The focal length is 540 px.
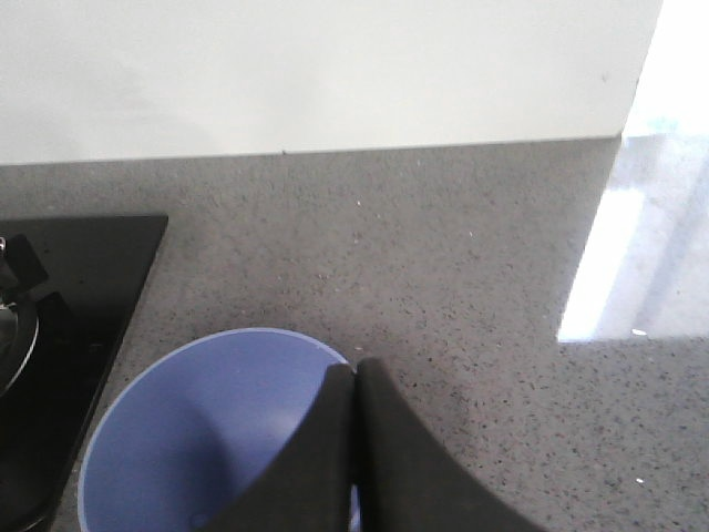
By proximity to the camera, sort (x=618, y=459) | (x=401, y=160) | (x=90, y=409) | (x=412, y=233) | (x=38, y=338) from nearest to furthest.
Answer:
(x=618, y=459), (x=90, y=409), (x=38, y=338), (x=412, y=233), (x=401, y=160)

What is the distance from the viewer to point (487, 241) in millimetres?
484

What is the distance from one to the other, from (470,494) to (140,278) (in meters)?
0.45

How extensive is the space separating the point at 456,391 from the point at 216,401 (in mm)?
161

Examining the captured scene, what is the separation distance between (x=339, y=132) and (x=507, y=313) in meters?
0.28

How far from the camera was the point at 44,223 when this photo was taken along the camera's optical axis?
52.2cm

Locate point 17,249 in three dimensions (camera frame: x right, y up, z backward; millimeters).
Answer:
(-263, 4, -422)

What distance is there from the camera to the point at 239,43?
1.708 feet

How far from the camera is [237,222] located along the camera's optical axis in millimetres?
519

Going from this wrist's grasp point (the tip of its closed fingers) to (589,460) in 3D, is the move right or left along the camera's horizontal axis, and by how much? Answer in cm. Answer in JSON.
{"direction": "right", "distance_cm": 14.2}

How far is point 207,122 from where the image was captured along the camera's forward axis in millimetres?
576

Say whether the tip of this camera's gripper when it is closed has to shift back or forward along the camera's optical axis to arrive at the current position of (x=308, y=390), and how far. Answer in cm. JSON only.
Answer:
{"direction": "forward", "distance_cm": 22.0}

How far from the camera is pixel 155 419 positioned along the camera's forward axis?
31.8cm

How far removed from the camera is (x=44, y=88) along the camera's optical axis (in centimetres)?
54.3

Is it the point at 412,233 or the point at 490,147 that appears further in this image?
the point at 490,147

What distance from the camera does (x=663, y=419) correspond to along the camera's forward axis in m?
0.35

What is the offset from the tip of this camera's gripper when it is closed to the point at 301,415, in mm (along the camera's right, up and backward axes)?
(-37, -70, -227)

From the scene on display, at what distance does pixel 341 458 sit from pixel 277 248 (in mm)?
420

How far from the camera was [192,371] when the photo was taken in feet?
1.08

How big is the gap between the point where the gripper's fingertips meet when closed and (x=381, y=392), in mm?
22

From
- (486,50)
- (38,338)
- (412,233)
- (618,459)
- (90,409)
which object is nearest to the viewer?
(618,459)

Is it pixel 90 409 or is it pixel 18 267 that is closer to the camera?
pixel 90 409

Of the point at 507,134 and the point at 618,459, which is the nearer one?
the point at 618,459

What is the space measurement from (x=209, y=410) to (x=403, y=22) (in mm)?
386

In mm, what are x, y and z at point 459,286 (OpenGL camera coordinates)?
(83, -26, -447)

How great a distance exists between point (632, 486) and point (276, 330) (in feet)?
0.76

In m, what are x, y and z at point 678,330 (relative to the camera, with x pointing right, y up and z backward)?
(0.237, -0.057, -0.406)
